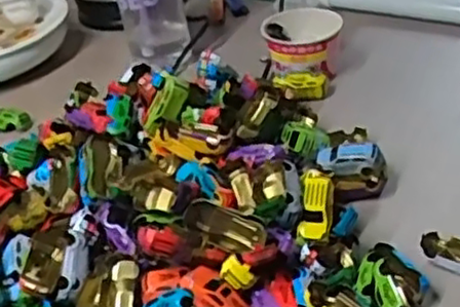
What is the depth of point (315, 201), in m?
0.586
